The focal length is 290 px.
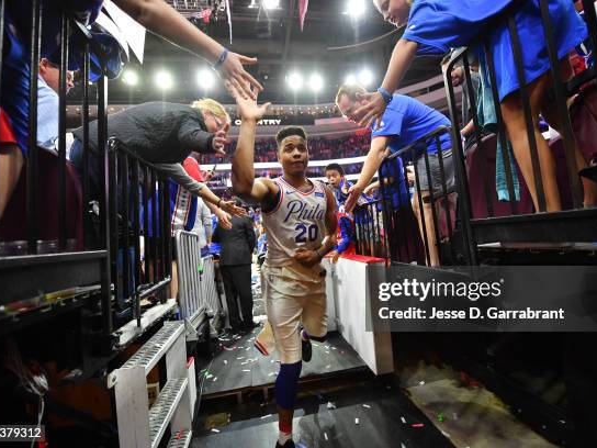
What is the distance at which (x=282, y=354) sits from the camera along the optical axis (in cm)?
219

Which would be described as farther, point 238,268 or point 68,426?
point 238,268

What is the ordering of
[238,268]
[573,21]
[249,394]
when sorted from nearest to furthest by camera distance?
[573,21], [249,394], [238,268]

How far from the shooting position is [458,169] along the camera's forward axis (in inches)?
68.2

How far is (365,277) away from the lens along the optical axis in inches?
116

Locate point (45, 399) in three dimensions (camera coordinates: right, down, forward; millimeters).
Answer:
(-1209, 837, 1420)

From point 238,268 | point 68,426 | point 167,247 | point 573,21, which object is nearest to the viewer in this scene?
point 573,21

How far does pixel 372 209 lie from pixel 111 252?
2.67 meters

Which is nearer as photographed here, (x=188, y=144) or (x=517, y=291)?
(x=517, y=291)

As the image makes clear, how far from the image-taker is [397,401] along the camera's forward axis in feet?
8.72

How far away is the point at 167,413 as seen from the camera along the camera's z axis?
1.65 metres

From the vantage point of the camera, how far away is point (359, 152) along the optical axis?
19.5 metres

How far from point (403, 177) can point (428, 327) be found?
54.8 inches

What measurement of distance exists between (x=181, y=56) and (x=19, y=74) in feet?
48.2

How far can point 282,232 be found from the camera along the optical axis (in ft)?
7.74

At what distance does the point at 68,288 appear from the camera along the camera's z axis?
0.96 m

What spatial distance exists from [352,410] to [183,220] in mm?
2822

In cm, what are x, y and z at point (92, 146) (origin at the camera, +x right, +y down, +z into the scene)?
(-134, -50, 192)

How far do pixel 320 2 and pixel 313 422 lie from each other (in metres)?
13.3

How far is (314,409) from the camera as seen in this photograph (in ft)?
8.81

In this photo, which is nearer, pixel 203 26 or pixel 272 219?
pixel 272 219

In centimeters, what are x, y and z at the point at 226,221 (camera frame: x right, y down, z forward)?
(-90, -4, 366)

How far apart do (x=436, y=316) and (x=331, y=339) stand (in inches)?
74.6
